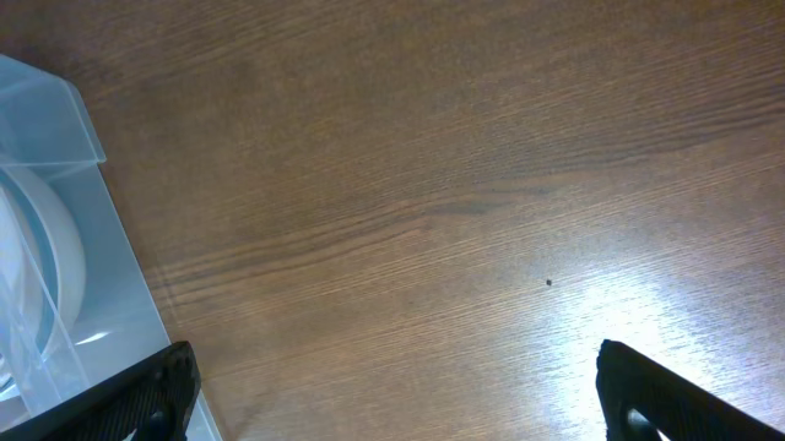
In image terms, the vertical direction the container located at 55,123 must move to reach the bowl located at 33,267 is down.
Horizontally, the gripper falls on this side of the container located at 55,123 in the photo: right
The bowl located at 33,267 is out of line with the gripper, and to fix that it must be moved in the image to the right.
